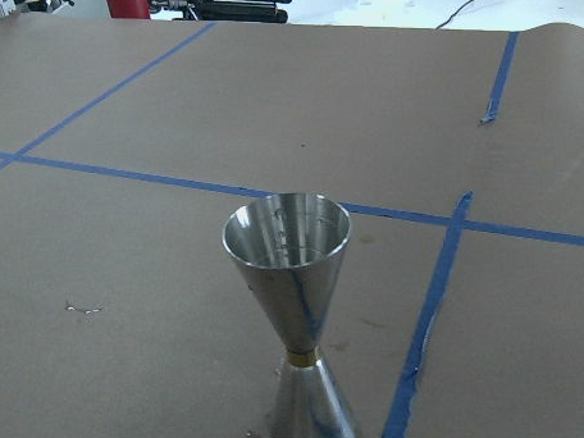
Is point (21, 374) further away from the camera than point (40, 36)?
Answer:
No.
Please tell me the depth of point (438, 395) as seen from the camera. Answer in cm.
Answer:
29.3
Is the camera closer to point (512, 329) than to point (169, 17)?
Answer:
Yes.
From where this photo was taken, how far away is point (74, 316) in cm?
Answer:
36.3
